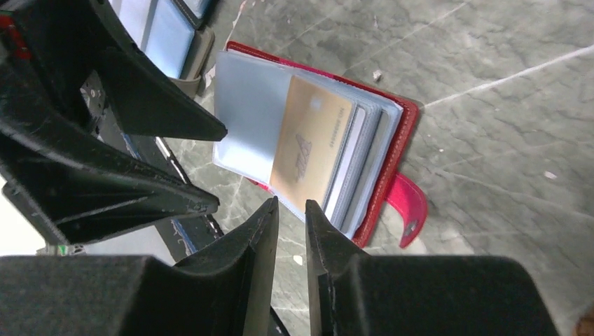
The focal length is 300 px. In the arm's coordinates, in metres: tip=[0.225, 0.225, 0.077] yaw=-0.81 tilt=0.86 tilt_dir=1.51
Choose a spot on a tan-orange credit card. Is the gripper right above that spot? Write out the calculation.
Tan-orange credit card: at (318, 111)
Going straight down, the gripper lands at: (343, 180)
Offset right in the picture ≈ -0.019 m
Offset up in the picture ≈ 0.041 m
Picture right, in the arm's axes = (cos(yaw), sin(yaw)) = (cos(-0.81), sin(-0.81)) = (0.689, -0.724)
Picture up, in the arm's axes = (-sin(yaw), cos(yaw)) = (0.724, 0.689)
Move = offset right × picture right + offset up × picture up = -0.019 × (0.689, -0.724) + 0.041 × (0.724, 0.689) = (0.017, 0.042) m
New position = tip + move = (0.225, 0.225) + (0.017, 0.042) = (0.242, 0.267) m
Distance to move = √(0.017² + 0.042²) = 0.045 m
Lined up (within 0.02 m)? 0.045 ≥ 0.02, so no
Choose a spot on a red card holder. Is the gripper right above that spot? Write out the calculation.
Red card holder: at (396, 190)
Going straight down, the gripper lands at: (343, 180)
Offset right in the picture ≈ 0.028 m
Offset up in the picture ≈ -0.006 m
Picture right, in the arm's axes = (cos(yaw), sin(yaw)) = (cos(-0.81), sin(-0.81)) = (0.689, -0.724)
Picture up, in the arm's axes = (-sin(yaw), cos(yaw)) = (0.724, 0.689)
Move = offset right × picture right + offset up × picture up = 0.028 × (0.689, -0.724) + (-0.006) × (0.724, 0.689) = (0.015, -0.024) m
New position = tip + move = (0.225, 0.225) + (0.015, -0.024) = (0.240, 0.201) m
Distance to move = √(0.015² + (-0.024)²) = 0.028 m
Lined up (within 0.02 m)? 0.028 ≥ 0.02, so no
